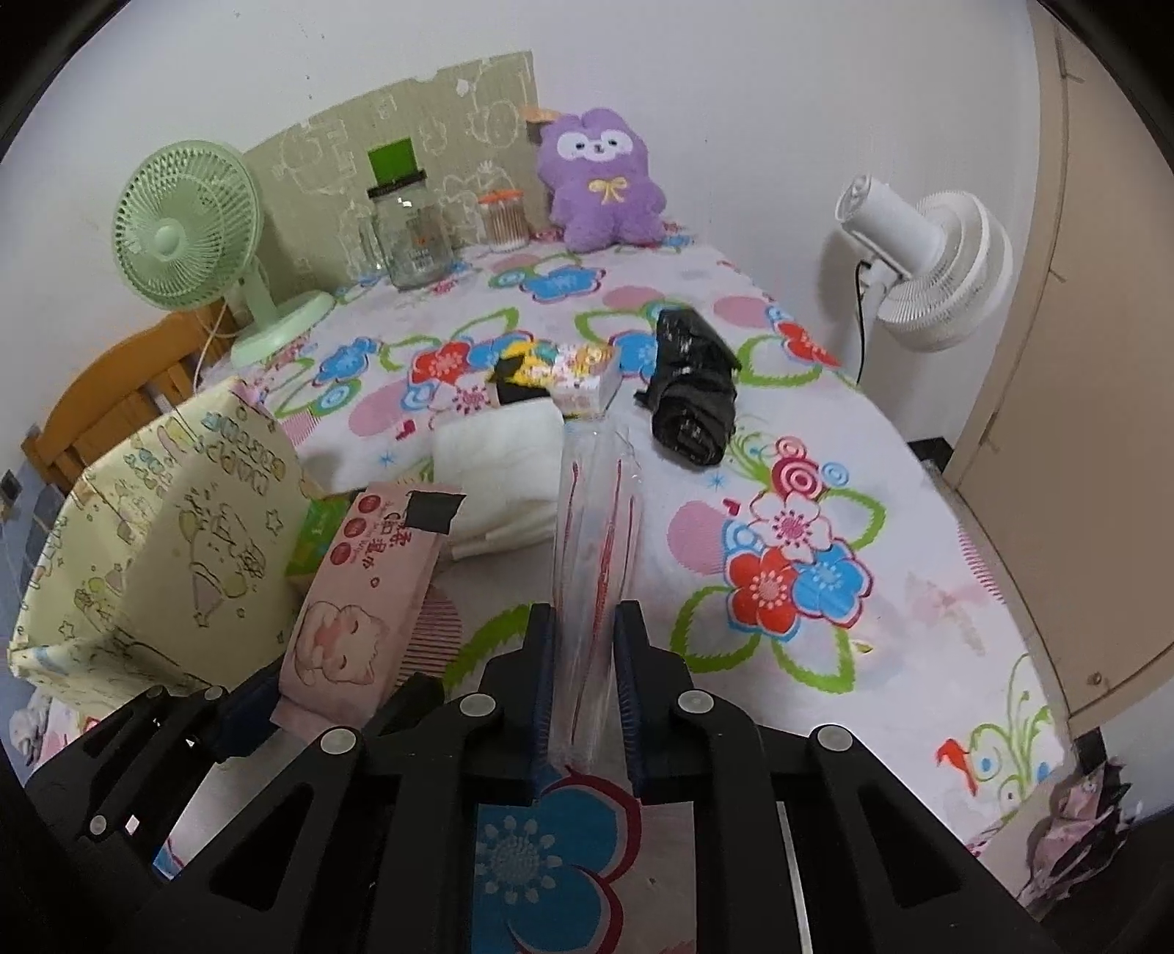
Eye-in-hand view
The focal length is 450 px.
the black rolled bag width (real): 0.05 m.
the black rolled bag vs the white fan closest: The black rolled bag.
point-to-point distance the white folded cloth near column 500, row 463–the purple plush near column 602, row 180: 0.41 m.
